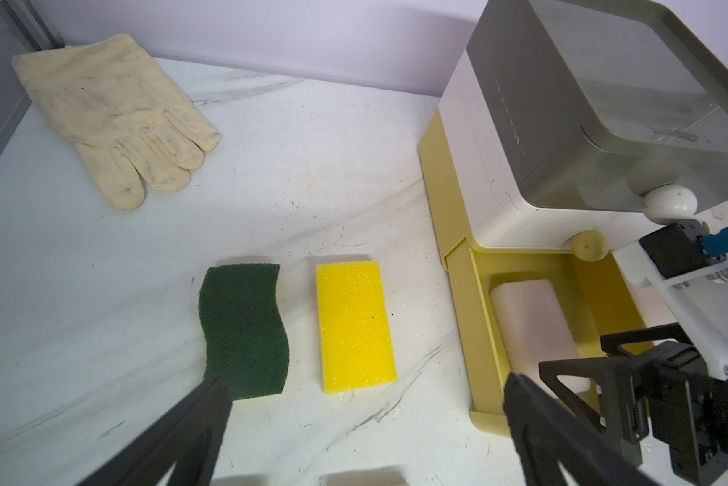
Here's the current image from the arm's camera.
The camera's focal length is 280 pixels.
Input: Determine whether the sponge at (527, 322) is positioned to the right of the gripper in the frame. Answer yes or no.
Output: yes
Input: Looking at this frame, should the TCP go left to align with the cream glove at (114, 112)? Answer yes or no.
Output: yes
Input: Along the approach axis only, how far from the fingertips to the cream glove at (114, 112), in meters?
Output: 0.297 m
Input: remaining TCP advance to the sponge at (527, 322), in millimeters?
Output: 170 mm
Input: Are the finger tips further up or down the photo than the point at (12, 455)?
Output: up
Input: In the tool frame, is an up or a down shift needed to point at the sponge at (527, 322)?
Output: down
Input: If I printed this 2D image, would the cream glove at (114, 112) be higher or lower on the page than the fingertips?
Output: higher
